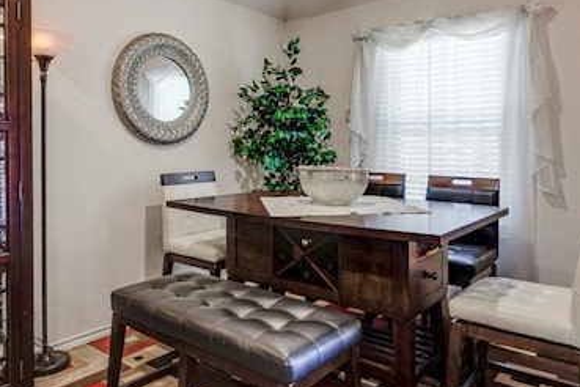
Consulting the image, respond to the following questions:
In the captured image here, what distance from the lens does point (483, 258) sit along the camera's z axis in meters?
2.70

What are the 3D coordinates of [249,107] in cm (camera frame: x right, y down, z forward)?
(-36, -76, 419)

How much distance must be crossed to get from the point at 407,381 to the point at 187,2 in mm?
2998

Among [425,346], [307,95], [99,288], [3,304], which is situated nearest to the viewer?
[3,304]

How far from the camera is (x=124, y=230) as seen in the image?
335 cm

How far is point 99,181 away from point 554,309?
8.70ft

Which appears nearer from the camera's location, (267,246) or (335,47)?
(267,246)

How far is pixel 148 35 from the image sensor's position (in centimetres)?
331

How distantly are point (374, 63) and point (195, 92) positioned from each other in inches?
57.8

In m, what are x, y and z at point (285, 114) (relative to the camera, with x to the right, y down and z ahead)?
(-0.03, -0.63, 3.73)

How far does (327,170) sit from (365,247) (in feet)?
1.71

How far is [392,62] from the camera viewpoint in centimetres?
379

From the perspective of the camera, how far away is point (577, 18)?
9.64 feet

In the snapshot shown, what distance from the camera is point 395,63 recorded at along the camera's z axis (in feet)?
12.4

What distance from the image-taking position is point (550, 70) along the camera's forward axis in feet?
10.0

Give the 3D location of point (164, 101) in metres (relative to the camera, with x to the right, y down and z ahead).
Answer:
(-0.92, -0.68, 3.49)

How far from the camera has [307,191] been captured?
254cm

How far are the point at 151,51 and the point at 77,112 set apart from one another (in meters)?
0.69

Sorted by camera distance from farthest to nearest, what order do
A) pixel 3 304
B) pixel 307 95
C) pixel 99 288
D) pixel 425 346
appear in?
1. pixel 307 95
2. pixel 99 288
3. pixel 425 346
4. pixel 3 304

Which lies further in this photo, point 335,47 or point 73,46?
point 335,47

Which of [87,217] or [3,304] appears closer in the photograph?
[3,304]

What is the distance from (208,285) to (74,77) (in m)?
1.71

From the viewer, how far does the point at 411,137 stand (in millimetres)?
3757
